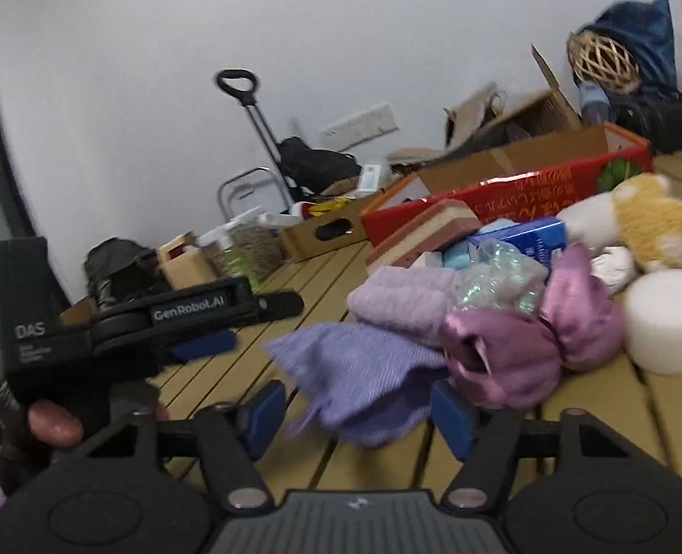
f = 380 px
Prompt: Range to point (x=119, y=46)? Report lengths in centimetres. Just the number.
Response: 123.3

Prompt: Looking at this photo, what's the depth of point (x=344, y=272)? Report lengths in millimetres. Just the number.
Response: 505

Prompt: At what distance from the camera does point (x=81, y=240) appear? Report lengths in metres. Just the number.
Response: 1.563

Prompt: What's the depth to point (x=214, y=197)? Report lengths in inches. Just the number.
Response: 56.3

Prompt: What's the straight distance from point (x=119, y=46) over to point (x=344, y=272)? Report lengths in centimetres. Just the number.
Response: 162.6

